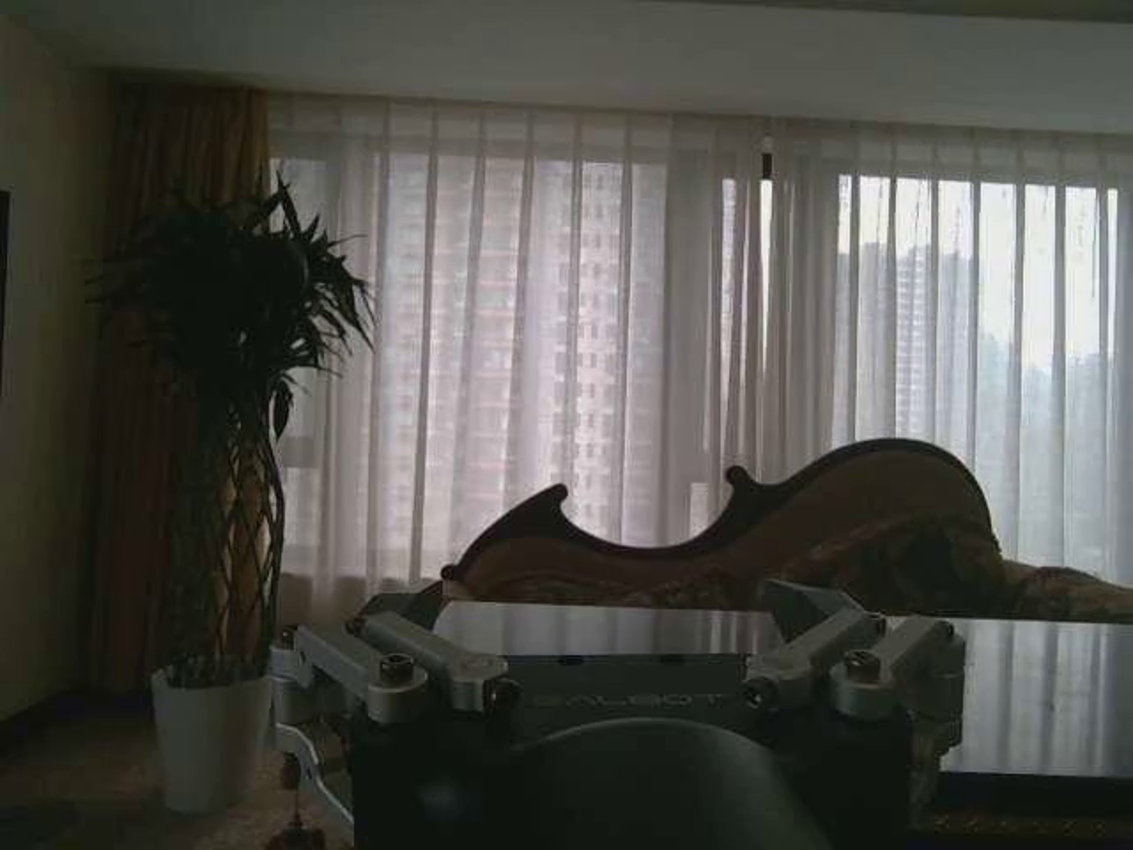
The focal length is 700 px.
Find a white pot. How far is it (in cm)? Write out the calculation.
Position in the image: (209, 726)
Edges: (210, 687), (210, 810)
Apparent size = 810 - 687 = 123 px
Physical size: about 33.5 cm
Distance from the camera = focal length * physical size / apparent size = 700 * 33.5 / 123 = 190.7 cm
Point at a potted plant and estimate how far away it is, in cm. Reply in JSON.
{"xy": [241, 296], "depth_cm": 187.3}
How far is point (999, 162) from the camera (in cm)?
277.1
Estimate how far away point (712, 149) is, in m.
2.733
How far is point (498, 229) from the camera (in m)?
2.695
